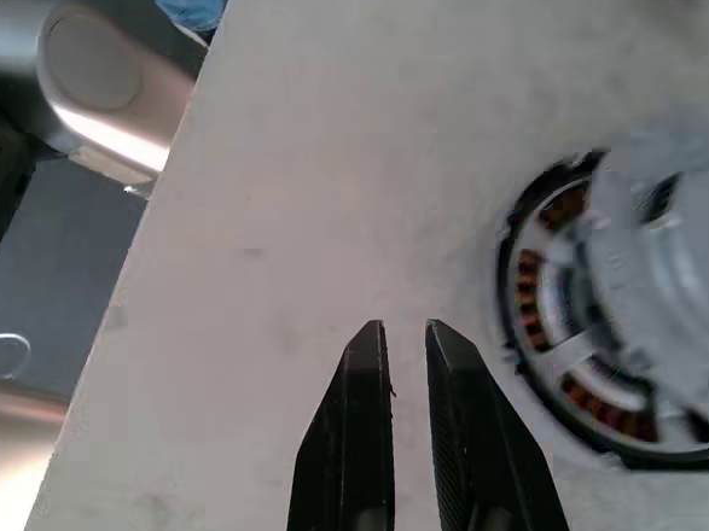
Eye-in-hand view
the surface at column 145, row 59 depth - 0.305 m
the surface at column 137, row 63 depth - 0.300 m
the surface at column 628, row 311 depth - 0.126 m
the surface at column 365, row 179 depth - 0.160 m
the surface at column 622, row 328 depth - 0.125 m
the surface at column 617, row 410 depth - 0.130 m
